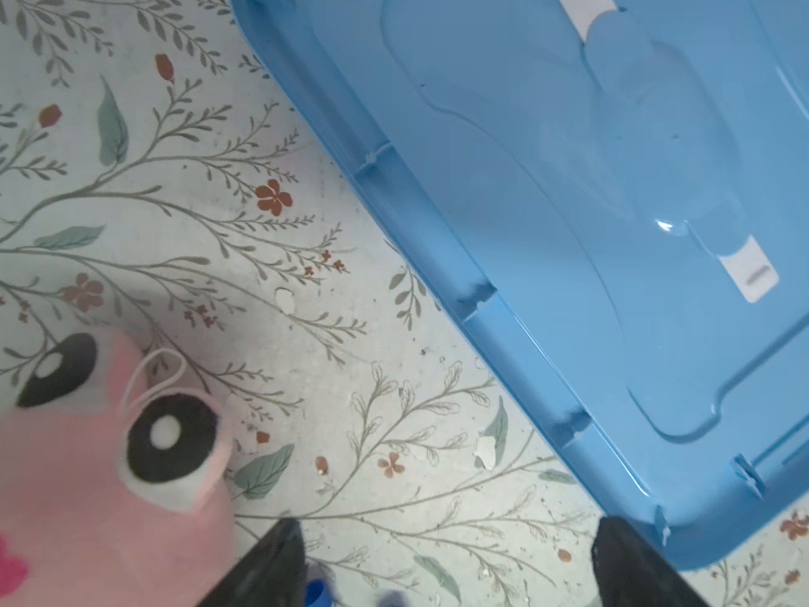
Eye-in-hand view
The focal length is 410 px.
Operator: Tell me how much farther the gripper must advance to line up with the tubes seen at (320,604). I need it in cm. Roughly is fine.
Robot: 5 centimetres ahead.
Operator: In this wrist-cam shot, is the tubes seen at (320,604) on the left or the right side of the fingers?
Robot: Left, that's it.
